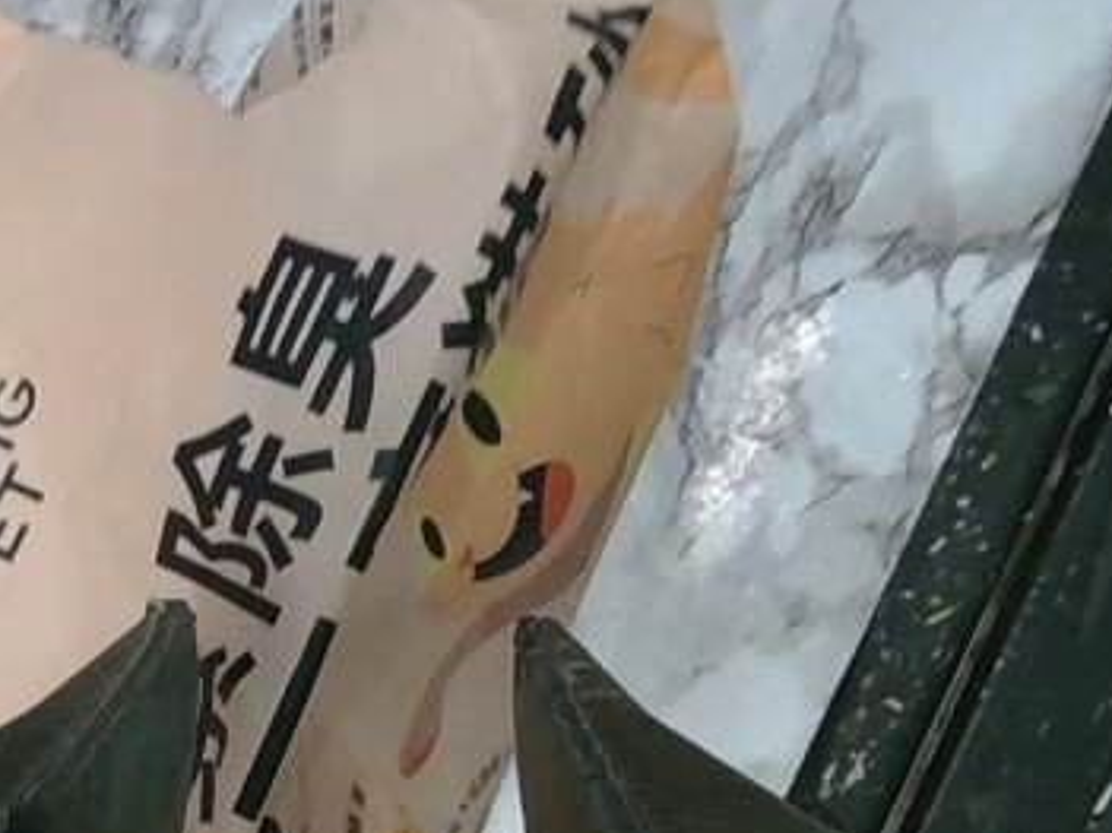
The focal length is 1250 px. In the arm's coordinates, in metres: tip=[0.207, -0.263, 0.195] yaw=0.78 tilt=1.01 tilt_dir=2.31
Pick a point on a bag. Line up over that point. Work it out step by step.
Bag: at (77, 340)
Where the gripper would land: (354, 647)
Offset right in the picture ≈ -0.038 m
Offset up in the picture ≈ 0.042 m
Picture right, in the arm's axes = (cos(yaw), sin(yaw)) = (cos(0.78), sin(0.78)) = (0.711, 0.703)
Picture up, in the arm's axes = (-sin(yaw), cos(yaw)) = (-0.703, 0.711)
Move = offset right × picture right + offset up × picture up = -0.038 × (0.711, 0.703) + 0.042 × (-0.703, 0.711) = (-0.057, 0.003) m
Goal = tip + move = (0.207, -0.263) + (-0.057, 0.003) = (0.150, -0.260) m
Distance to move = √((-0.057)² + 0.003²) = 0.057 m
Lined up before moving (within 0.02 m)? 0.057 ≥ 0.02, so no
